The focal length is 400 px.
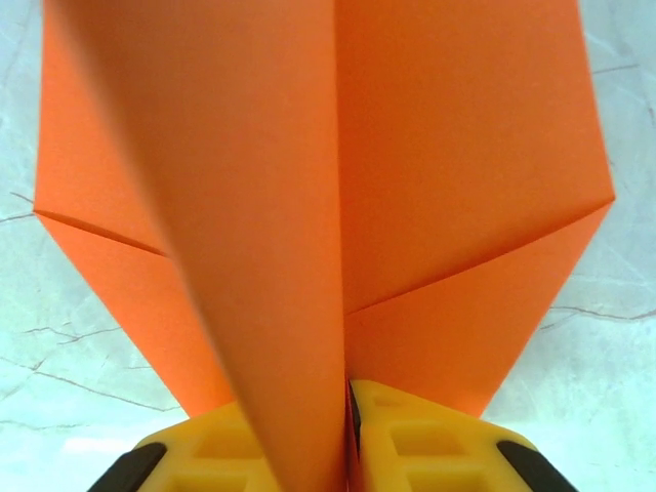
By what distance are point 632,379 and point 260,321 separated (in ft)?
0.29

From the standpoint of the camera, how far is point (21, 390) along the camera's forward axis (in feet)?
0.31

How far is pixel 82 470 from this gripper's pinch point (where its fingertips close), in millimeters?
68

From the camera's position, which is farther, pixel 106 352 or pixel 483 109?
pixel 106 352

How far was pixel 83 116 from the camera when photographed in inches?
2.81

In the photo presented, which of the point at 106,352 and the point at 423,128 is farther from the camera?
the point at 106,352

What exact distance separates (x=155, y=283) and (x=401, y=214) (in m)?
0.05

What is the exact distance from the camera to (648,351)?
0.09m

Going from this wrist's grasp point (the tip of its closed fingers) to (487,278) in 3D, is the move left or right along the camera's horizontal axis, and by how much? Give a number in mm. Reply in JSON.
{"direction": "right", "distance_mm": 30}

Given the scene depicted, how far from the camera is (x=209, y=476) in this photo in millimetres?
57

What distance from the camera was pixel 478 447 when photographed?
0.06m

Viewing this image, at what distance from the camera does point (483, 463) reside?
5.6 centimetres

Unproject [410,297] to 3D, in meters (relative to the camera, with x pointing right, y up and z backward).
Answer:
(0.017, -0.010, -0.079)

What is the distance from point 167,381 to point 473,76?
8.6 cm

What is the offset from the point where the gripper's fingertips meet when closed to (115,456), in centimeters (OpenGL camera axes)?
(-5.4, -1.8, -0.8)

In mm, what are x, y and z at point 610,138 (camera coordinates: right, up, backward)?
(52, 20, -72)

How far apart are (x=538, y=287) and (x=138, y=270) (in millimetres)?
80

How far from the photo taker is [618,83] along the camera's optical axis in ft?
0.23

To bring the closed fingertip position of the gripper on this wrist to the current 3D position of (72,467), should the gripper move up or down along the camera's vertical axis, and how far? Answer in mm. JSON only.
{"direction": "down", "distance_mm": 21}

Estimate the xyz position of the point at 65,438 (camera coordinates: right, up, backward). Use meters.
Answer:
(-0.064, -0.047, -0.099)

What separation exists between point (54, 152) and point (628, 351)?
0.12 metres

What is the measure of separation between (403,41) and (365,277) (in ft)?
0.14

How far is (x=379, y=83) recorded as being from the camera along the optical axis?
67mm

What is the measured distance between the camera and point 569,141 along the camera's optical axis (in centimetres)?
7.1
